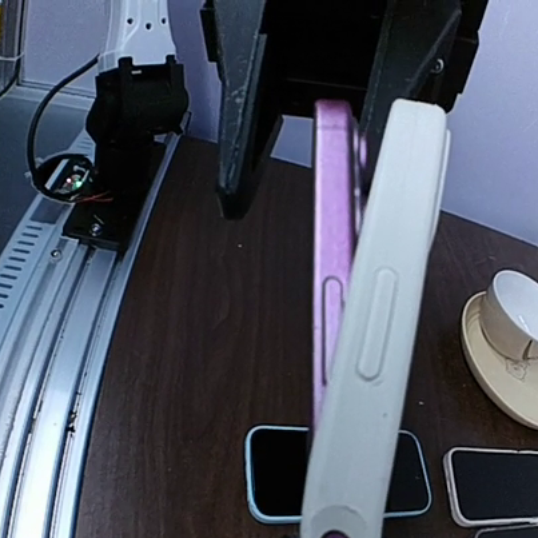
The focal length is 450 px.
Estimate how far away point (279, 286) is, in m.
0.452
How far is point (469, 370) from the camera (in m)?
0.486
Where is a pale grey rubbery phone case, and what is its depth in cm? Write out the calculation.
Location: (351, 457)
Endpoints: (333, 366), (408, 377)
Span in the image = sqrt((408 - 333)^2 + (377 - 366)^2) = 76 px
Physical span ≈ 1.1 cm
Depth = focal length * physical span / span in the image = 450 * 1.1 / 76 = 6.5 cm
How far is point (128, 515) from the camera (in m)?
0.261
